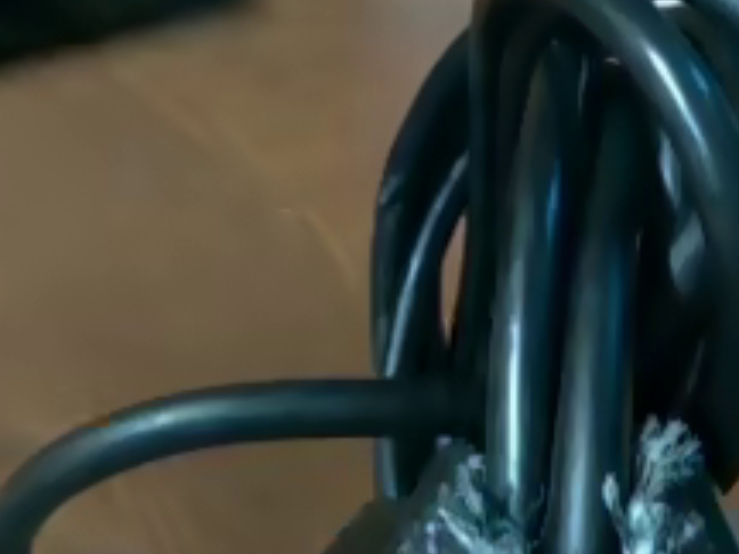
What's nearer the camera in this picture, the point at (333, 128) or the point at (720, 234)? the point at (720, 234)
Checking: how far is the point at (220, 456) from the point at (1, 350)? about 169 mm
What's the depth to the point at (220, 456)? about 602 mm
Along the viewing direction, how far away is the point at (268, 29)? about 974 mm
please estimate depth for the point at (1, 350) about 689 mm
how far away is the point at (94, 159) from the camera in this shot about 838 mm
